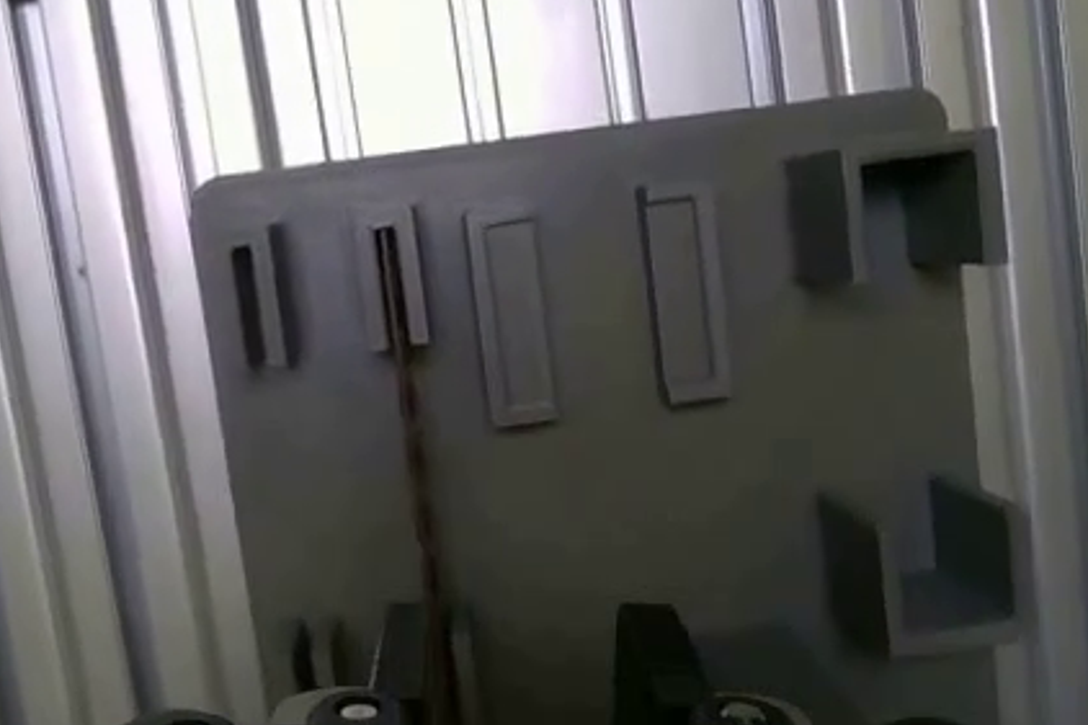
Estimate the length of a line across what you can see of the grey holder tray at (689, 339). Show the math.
Actual span ≈ 20.5 cm
Opposite edges: (245, 557), (976, 461)
Apparent span = √((976 - 245)² + (557 - 461)²) = 737 px
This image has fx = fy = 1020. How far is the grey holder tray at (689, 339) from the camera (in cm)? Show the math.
Distance from the camera = focal length · actual span / apparent span = 1020 · 20.5 / 737 = 28.4 cm
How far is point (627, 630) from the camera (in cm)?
14.7
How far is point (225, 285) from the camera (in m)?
0.258
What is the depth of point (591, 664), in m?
0.285
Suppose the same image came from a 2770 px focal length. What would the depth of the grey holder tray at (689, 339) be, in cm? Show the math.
Distance from the camera = focal length · actual span / apparent span = 2770 · 20.5 / 737 = 77.0 cm
